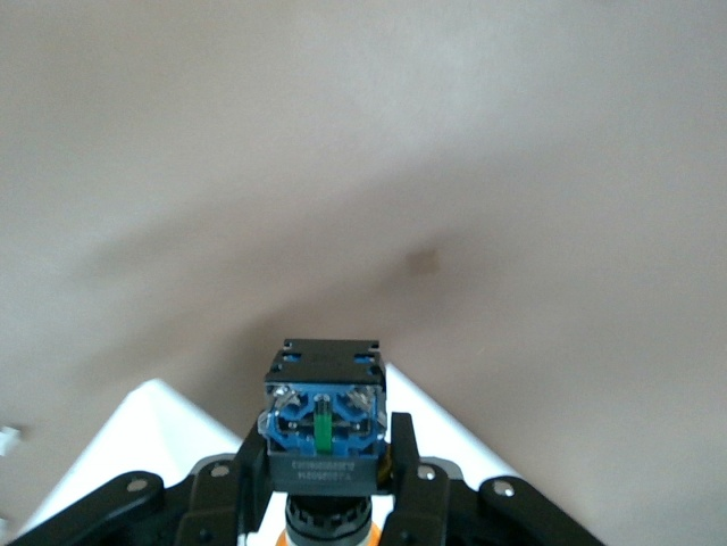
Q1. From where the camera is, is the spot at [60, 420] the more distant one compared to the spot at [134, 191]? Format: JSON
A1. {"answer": true}

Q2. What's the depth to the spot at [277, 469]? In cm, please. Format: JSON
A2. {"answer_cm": 13.0}

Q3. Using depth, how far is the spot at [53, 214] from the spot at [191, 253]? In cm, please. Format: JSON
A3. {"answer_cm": 15.8}

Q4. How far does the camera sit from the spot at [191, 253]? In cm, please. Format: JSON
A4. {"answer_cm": 46.9}

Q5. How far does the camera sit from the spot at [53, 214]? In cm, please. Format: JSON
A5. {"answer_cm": 47.2}

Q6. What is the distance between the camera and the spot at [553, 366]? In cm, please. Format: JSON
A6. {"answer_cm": 46.5}

